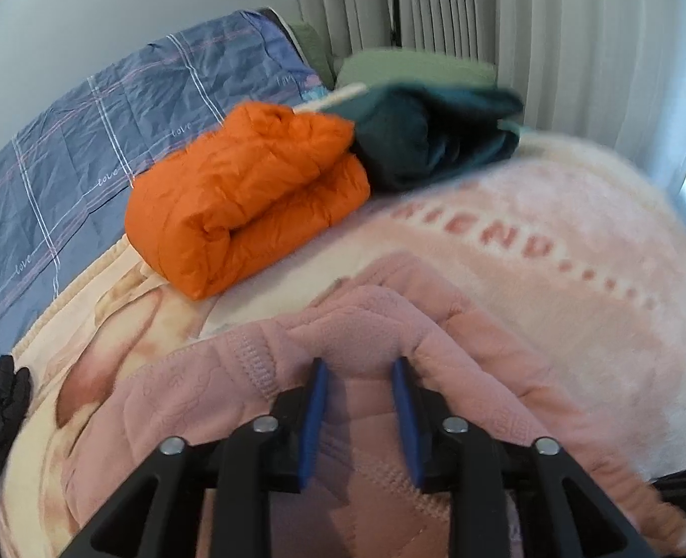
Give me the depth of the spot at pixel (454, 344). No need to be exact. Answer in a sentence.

The camera is separated from the spot at pixel (454, 344) by 13 centimetres.

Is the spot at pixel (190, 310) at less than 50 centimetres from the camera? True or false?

True

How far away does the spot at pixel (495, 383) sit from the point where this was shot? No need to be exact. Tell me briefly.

The depth of the spot at pixel (495, 383) is 11 centimetres.

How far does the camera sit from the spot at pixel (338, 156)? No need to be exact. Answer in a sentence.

The camera sees the spot at pixel (338, 156) at a depth of 28 centimetres.

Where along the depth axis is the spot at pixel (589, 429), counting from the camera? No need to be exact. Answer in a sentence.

Seen from the camera, the spot at pixel (589, 429) lies at a depth of 9 centimetres.

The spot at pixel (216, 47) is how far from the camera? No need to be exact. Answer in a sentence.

The spot at pixel (216, 47) lies at roughly 74 centimetres from the camera.

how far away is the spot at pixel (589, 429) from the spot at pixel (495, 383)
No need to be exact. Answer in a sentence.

A string stretched from the spot at pixel (495, 383) to the spot at pixel (589, 429) would measure 6 centimetres.

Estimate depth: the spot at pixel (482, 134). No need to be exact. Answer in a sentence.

The estimated depth of the spot at pixel (482, 134) from the camera is 33 centimetres.

